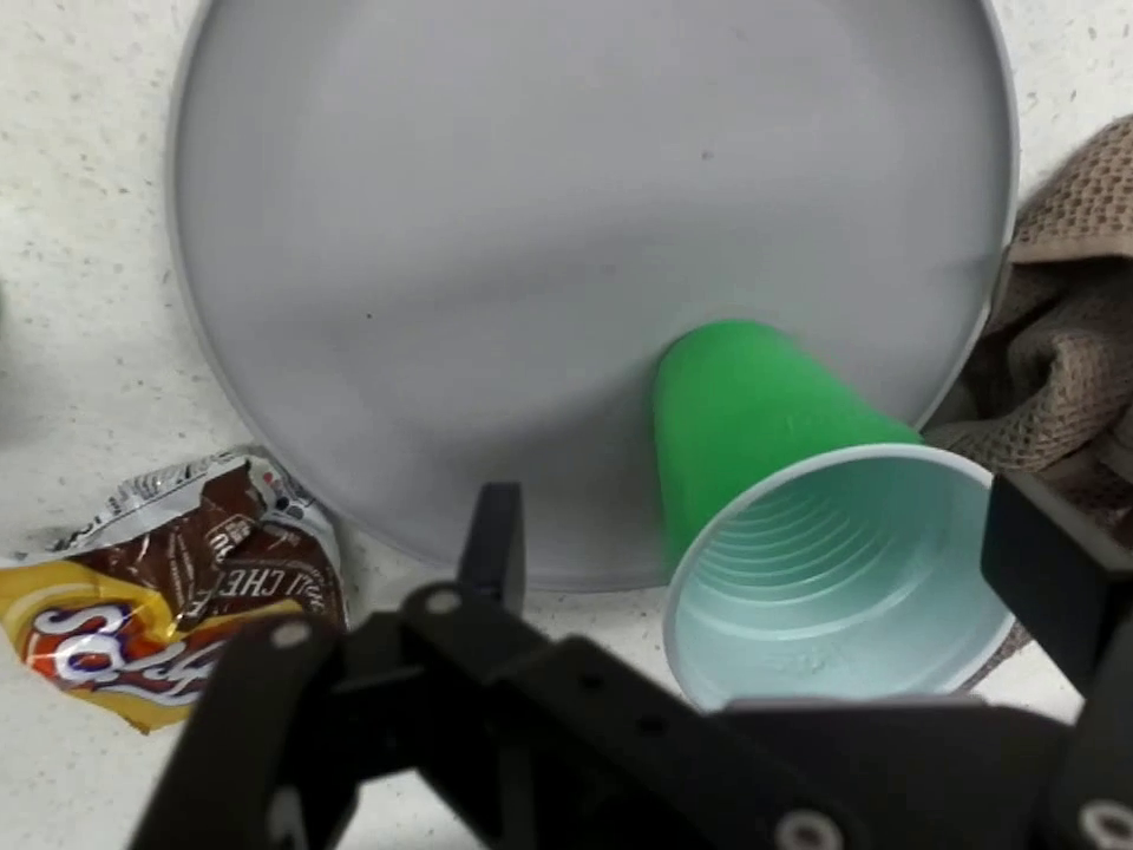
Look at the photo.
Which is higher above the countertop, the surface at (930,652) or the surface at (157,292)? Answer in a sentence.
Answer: Of the surface at (930,652) and the surface at (157,292), the surface at (930,652) is higher.
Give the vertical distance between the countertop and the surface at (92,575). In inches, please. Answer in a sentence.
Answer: Measured up from the countertop, the surface at (92,575) is at 1.3 inches.
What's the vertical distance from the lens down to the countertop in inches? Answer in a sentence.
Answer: The lens's height over the countertop is 11.1 inches.
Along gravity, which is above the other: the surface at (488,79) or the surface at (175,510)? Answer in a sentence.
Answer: Of the surface at (488,79) and the surface at (175,510), the surface at (175,510) is higher.
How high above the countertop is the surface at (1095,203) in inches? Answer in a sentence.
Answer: Relative to the countertop, the height of the surface at (1095,203) is 1.1 inches.
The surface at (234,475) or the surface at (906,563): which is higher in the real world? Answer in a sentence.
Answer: Of the surface at (234,475) and the surface at (906,563), the surface at (906,563) is higher.
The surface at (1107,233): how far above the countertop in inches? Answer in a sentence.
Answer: Relative to the countertop, the height of the surface at (1107,233) is 1.5 inches.
